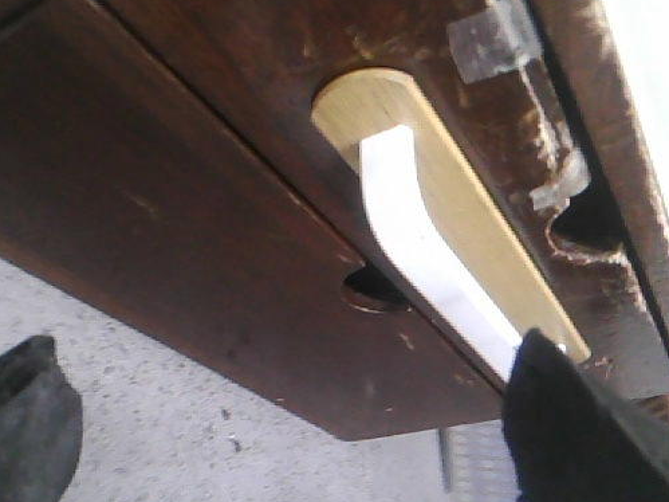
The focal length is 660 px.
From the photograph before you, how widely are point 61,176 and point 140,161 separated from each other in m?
0.026

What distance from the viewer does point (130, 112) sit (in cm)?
17.2

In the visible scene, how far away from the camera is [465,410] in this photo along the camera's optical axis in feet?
1.172

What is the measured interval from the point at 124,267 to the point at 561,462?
0.183 metres

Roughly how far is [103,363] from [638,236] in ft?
0.673

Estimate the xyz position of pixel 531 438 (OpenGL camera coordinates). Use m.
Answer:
(0.029, -0.027, -0.099)

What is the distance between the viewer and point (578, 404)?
3.56 inches

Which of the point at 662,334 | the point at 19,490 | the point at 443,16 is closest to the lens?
the point at 19,490

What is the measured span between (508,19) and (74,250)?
16.0 cm

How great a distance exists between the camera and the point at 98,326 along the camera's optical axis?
266mm

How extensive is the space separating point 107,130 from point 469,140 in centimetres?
9.9

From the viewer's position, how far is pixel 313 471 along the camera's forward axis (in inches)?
14.85

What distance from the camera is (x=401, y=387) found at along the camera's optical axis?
1.091ft

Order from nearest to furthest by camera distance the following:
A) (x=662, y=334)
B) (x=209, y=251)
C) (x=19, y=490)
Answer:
(x=19, y=490) → (x=209, y=251) → (x=662, y=334)

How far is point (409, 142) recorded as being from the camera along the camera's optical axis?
174 millimetres

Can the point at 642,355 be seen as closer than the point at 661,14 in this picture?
No

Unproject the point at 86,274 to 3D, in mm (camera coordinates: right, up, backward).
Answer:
(-93, -9, -242)

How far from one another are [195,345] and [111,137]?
13.8cm

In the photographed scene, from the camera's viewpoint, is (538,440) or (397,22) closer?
(538,440)

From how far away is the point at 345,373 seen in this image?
0.320 m

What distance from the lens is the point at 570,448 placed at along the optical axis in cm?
9.0

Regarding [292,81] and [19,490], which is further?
[292,81]

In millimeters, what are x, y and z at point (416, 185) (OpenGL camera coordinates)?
(21, 17, -169)
